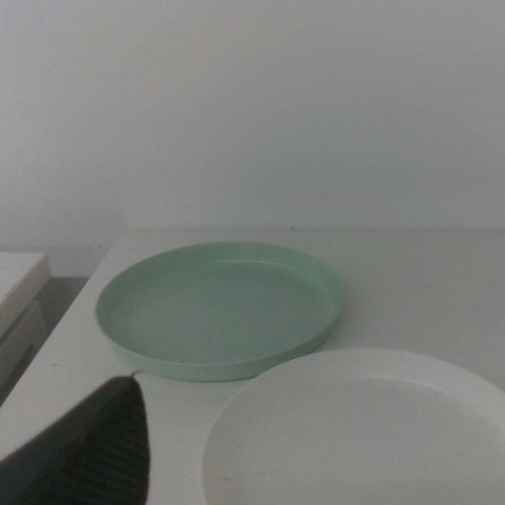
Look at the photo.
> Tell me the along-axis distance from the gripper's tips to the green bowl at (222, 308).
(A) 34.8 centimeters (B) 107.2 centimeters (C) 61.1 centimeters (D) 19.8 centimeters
A
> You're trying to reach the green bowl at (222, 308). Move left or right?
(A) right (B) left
B
